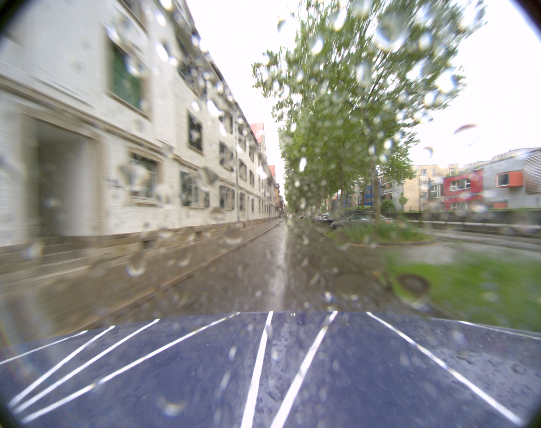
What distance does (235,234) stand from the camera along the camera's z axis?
541 inches

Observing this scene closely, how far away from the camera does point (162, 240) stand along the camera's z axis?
701 centimetres

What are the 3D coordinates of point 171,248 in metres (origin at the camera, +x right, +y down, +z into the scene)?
(-3.97, 1.28, 7.52)

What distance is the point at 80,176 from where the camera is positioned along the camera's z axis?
4905 mm

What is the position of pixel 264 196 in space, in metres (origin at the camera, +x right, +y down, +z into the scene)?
(-1.14, -3.20, 31.08)

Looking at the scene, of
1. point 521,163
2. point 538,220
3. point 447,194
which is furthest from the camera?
point 447,194

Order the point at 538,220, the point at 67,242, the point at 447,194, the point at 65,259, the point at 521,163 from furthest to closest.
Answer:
1. the point at 447,194
2. the point at 521,163
3. the point at 538,220
4. the point at 67,242
5. the point at 65,259

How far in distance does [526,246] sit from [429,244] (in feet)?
12.5

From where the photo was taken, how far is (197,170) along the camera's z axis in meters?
9.70

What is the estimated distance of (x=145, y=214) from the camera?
6377 millimetres

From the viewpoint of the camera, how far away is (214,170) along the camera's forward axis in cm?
1174

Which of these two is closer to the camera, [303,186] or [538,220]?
[538,220]

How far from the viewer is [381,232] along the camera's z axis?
930cm

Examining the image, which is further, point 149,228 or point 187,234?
point 187,234

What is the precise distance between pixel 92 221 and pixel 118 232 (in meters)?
0.72

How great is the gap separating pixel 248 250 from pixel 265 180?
89.1 feet

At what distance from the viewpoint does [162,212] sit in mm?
7146

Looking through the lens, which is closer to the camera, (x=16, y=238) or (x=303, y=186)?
(x=16, y=238)

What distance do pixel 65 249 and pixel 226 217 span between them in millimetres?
8732

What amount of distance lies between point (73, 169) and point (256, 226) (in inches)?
677

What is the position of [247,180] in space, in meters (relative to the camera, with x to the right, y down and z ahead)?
(-2.43, -3.64, 19.55)

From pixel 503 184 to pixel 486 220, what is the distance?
18.9 meters

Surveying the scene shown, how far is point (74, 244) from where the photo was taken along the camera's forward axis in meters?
4.94
